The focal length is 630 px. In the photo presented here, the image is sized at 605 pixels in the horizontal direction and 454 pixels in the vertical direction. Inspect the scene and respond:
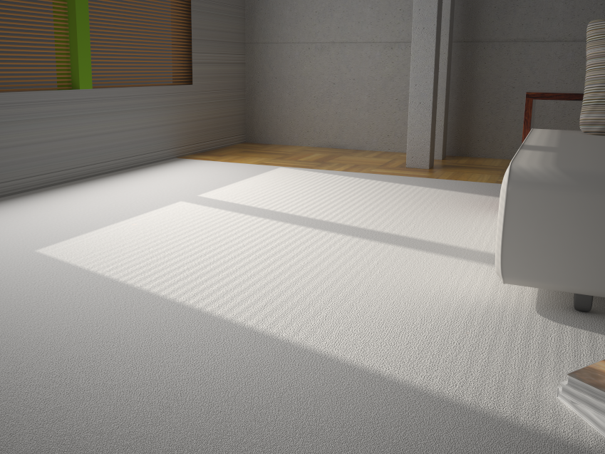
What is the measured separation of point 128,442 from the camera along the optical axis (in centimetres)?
146

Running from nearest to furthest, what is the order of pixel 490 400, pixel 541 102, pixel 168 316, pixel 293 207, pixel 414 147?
pixel 490 400 → pixel 168 316 → pixel 293 207 → pixel 414 147 → pixel 541 102

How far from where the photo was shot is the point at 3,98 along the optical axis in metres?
3.91

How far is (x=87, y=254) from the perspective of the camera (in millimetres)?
2845

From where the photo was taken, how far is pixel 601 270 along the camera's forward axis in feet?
7.03

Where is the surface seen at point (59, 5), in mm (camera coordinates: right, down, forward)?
(-1757, -1601, 4425)

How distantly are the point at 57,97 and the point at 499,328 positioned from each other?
346cm

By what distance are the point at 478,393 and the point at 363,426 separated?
362 millimetres

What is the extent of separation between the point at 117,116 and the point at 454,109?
3162 millimetres

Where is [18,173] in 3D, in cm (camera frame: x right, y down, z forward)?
(-187, -35, 410)

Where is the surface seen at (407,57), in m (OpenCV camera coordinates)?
(1.04, -1.67, 6.13)

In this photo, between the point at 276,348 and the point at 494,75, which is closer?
the point at 276,348

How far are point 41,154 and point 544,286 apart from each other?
3.40 meters

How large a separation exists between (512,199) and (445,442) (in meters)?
1.00

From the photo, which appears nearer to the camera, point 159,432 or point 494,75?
point 159,432

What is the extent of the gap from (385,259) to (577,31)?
3847mm

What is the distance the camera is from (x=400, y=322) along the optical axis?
2.17 meters

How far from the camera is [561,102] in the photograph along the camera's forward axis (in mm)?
5705

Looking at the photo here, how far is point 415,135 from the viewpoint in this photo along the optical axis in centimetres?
533

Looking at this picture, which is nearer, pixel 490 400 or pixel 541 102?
pixel 490 400

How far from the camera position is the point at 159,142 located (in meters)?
5.52

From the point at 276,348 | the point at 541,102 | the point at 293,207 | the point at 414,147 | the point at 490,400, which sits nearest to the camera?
the point at 490,400

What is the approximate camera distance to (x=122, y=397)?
1.66m
